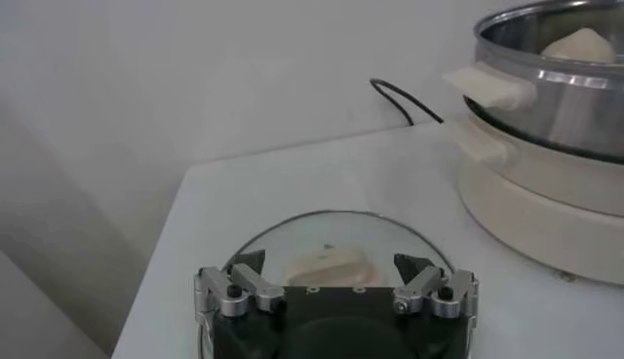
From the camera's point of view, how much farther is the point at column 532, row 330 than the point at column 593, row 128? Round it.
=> Roughly 5 cm
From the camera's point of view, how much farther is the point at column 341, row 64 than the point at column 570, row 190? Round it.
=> Roughly 26 cm
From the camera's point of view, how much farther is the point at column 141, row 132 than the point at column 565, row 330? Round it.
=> Roughly 29 cm
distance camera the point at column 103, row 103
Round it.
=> Roughly 55 cm
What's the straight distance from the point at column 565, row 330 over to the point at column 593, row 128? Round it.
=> Roughly 18 cm
